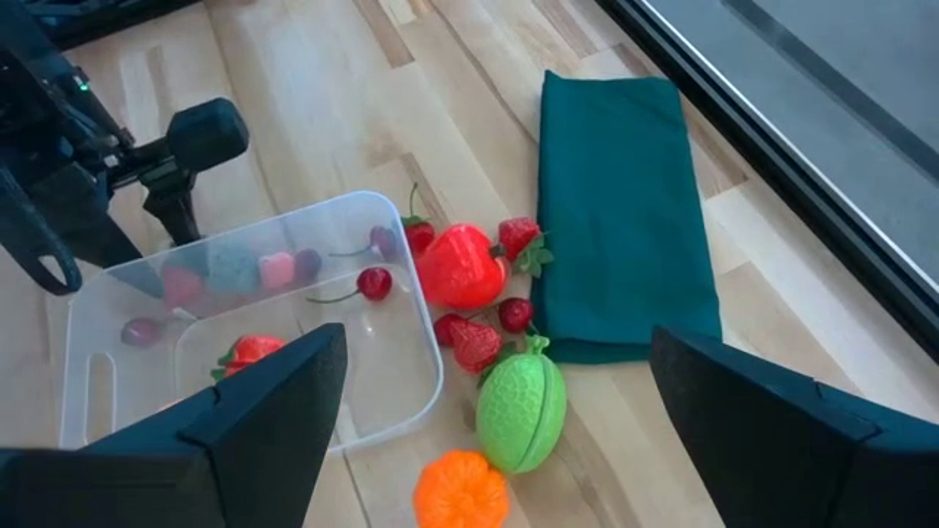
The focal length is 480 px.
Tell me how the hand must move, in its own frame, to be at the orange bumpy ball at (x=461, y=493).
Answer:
Travel 1.5 centimetres to the left, 14.9 centimetres down and 9.9 centimetres forward.
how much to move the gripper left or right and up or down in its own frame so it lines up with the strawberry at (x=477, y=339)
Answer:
The sideways and vertical offset from the gripper's axis to the strawberry at (x=477, y=339) is 0.5 centimetres to the left and 9.4 centimetres down.
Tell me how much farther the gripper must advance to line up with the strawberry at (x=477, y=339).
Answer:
The strawberry at (x=477, y=339) is 16.7 centimetres ahead.
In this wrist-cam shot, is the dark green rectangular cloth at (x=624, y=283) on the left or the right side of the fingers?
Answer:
Should be right.
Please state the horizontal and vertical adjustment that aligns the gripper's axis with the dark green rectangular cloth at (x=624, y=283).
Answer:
In the tool frame, pointing the fingers straight at the dark green rectangular cloth at (x=624, y=283) calls for a shift of 9.6 centimetres to the right and 7.2 centimetres down.
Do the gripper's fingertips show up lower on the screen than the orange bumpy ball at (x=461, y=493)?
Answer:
No.
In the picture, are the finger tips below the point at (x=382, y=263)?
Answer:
Yes.
